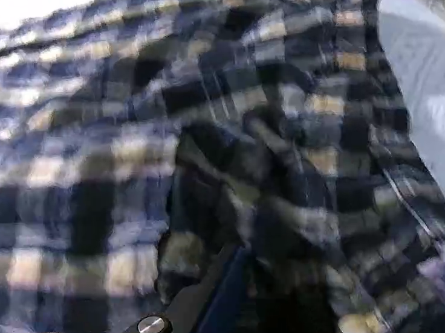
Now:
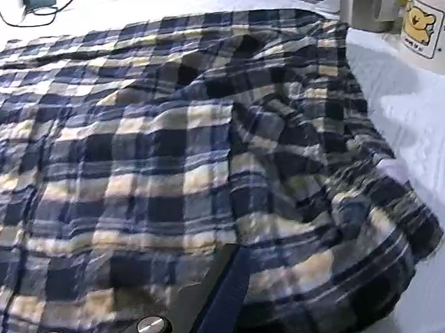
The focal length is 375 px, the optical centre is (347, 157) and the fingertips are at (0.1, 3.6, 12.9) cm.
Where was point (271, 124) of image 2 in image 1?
[252, 157]
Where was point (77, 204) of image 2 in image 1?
out of view
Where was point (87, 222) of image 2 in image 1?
out of view
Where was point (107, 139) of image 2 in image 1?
[13, 195]
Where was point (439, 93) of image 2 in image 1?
out of view
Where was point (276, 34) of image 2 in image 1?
[278, 3]
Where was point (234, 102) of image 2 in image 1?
[193, 126]
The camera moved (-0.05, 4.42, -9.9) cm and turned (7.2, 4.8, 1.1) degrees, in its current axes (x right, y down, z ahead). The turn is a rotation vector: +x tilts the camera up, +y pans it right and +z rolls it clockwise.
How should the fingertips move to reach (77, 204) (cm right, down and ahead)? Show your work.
In image 1: out of view, so can't triangulate
Estimated depth: about 16.9 cm
Right of the camera: about -15.2 cm
Down from the camera: about 2.6 cm
From the fingertips = (right, down, depth) - fingertips = (-15.2, 2.6, 16.9) - (0.1, 3.6, 12.9) = (-15.3, -1.0, 4.0) cm
Would closing now pinch that exact spot? no
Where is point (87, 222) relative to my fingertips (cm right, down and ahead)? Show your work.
In image 1: out of view, so can't triangulate
Estimated depth: about 16.0 cm
Right of the camera: about -13.6 cm
Down from the camera: about 3.4 cm
From the fingertips = (right, down, depth) - fingertips = (-13.6, 3.4, 16.0) - (0.1, 3.6, 12.9) = (-13.7, -0.2, 3.1) cm
Would closing now pinch that exact spot? no
